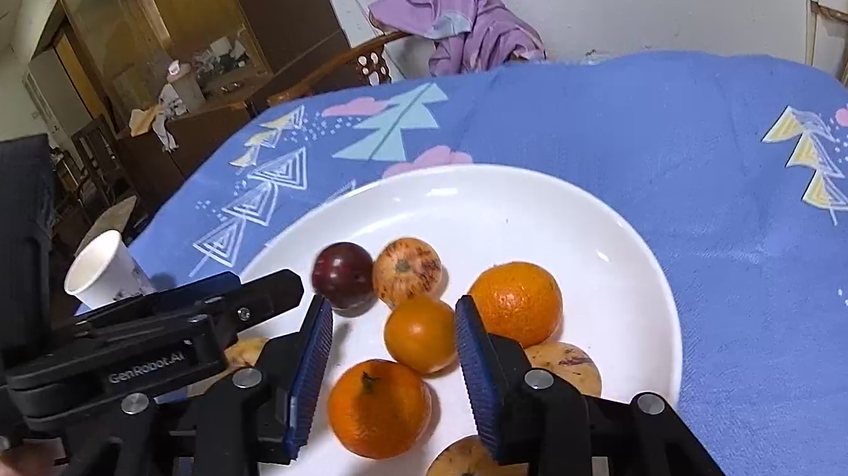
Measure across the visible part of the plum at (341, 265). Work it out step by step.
Actual span ≈ 4.0 cm
Edges: (340, 242), (344, 310)
Span in the image = √((344 − 340)² + (310 − 242)²) = 68 px
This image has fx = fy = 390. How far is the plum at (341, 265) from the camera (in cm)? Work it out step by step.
Depth = focal length × actual span / span in the image = 390 × 4.0 / 68 = 22.9 cm
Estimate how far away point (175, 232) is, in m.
0.401
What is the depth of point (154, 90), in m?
1.557
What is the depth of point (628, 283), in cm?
16.1
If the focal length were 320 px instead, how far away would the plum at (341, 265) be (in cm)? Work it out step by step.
Depth = focal length × actual span / span in the image = 320 × 4.0 / 68 = 18.8 cm
